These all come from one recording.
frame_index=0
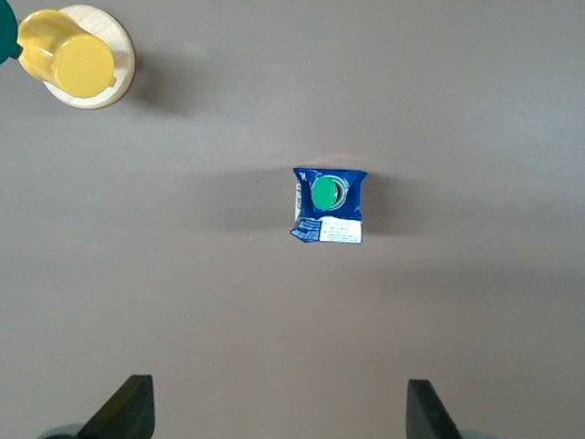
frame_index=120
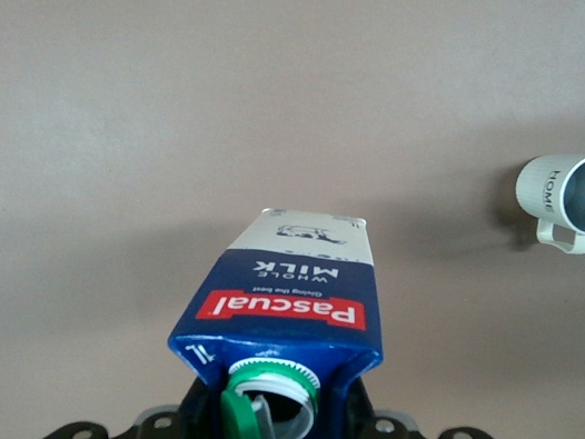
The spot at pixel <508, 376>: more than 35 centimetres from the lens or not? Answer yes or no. yes
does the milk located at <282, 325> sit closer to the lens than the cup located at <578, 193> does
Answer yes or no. yes
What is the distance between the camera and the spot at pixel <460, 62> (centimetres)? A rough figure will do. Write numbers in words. forty-nine centimetres
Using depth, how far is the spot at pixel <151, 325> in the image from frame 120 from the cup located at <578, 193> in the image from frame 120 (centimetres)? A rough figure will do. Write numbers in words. fifty-five centimetres
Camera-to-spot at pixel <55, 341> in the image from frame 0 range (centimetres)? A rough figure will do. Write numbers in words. sixty-seven centimetres
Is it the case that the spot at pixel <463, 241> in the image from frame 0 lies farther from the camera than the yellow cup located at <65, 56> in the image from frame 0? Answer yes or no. yes
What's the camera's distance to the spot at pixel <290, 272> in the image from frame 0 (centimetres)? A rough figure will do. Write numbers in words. sixty-three centimetres
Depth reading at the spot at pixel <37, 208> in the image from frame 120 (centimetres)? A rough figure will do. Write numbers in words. fifty-three centimetres
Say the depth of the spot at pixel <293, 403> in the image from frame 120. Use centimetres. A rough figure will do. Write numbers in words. thirteen centimetres
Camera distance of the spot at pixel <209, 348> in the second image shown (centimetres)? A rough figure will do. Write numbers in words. thirteen centimetres
